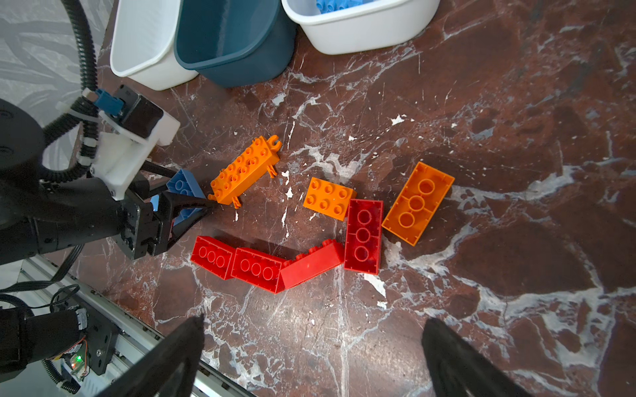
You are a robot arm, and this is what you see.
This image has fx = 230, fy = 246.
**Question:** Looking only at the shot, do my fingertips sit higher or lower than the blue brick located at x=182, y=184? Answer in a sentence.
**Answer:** The fingertips are lower in the shot.

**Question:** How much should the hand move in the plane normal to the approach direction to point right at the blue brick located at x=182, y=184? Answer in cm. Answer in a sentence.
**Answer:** To line the gripper up with the blue brick located at x=182, y=184 in its own frame, it should move 16.8 centimetres to the left and 3.2 centimetres down.

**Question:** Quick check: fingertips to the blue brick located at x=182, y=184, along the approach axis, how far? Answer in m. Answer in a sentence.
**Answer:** The forward distance from the fingertips along the gripper's axis to the blue brick located at x=182, y=184 is 0.222 metres.

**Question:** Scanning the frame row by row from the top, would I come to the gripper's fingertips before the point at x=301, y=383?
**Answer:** Yes.

